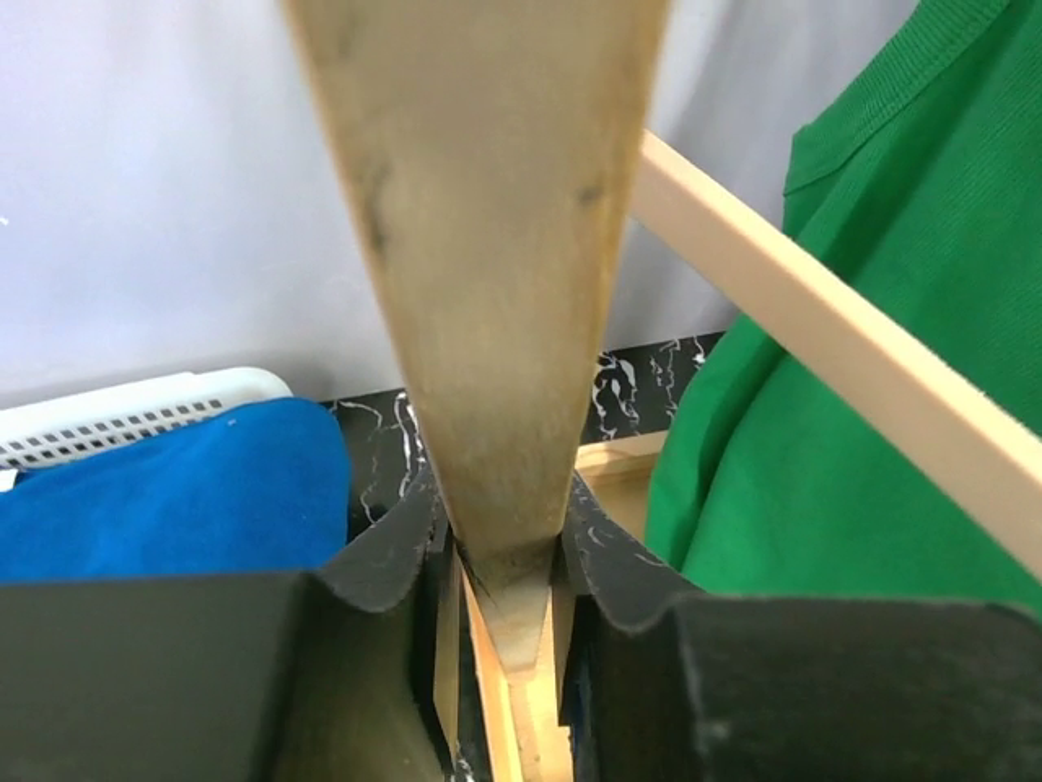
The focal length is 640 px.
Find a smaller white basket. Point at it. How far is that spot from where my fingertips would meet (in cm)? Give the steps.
Where the fingertips would meet: at (515, 479), depth ≈ 14.9 cm
Smaller white basket: at (62, 430), depth ≈ 40.0 cm
Forward = object depth - fingertip depth = 40.0 - 14.9 = 25.1 cm
Right of the fingertips ≈ -29.1 cm
Down from the fingertips ≈ 0.2 cm
Straight-line distance = sqrt(forward^2 + right^2 + down^2) = sqrt(25.1^2 + (-29.1)^2 + 0.2^2) = 38.4 cm
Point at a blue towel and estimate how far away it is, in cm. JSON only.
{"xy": [233, 492], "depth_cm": 34.6}
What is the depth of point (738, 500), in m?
0.326
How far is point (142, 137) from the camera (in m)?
0.279
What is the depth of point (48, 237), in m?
0.314
